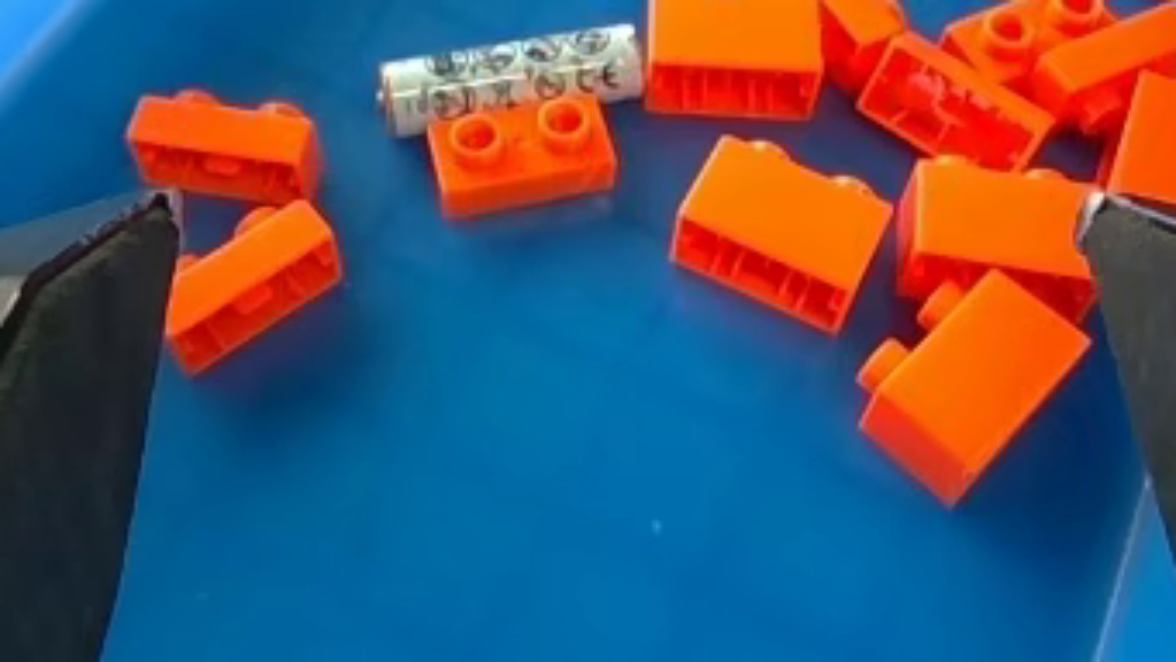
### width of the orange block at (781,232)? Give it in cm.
It's about 3 cm across.

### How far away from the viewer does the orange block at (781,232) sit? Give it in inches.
Roughly 8 in.

